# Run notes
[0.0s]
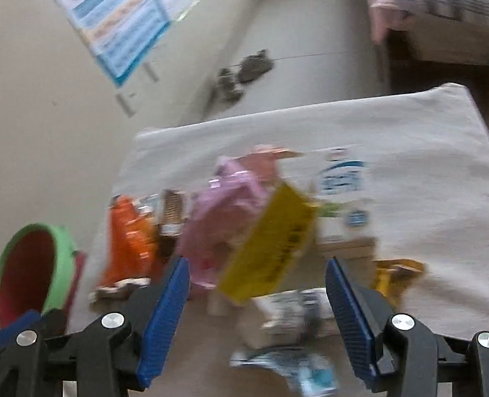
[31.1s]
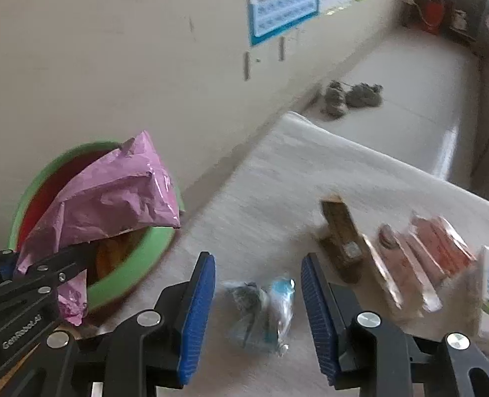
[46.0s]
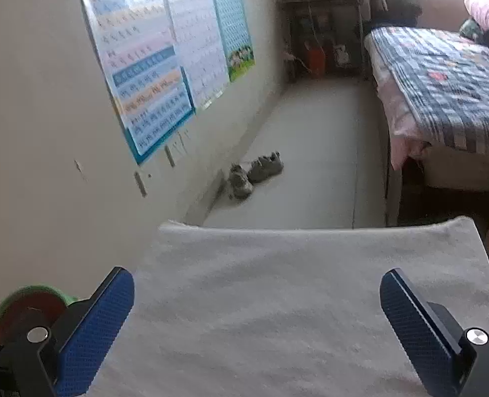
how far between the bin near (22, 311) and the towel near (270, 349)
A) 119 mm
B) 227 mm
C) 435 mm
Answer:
C) 435 mm
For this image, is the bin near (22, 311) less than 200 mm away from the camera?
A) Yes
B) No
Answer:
B) No
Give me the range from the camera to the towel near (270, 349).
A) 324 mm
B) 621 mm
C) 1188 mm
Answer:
A) 324 mm
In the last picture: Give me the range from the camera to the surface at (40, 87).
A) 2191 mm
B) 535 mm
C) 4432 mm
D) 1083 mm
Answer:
B) 535 mm
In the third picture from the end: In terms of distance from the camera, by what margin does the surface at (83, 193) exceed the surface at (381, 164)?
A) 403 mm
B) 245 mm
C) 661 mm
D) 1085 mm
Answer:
A) 403 mm
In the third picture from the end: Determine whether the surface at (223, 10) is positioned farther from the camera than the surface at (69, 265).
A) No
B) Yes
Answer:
B) Yes
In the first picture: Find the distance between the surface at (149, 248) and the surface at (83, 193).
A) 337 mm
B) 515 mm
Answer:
B) 515 mm
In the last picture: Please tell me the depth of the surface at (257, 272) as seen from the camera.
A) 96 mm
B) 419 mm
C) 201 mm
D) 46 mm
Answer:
B) 419 mm
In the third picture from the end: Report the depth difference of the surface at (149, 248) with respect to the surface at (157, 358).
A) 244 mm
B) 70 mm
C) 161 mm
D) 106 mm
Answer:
A) 244 mm
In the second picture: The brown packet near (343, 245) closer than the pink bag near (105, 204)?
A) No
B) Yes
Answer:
A) No
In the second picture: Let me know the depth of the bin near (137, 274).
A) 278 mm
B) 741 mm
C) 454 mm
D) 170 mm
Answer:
A) 278 mm
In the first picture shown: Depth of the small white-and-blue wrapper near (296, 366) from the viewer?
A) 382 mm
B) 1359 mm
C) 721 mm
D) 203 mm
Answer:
D) 203 mm
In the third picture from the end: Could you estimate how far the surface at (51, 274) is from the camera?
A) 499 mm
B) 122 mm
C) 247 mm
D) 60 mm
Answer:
A) 499 mm
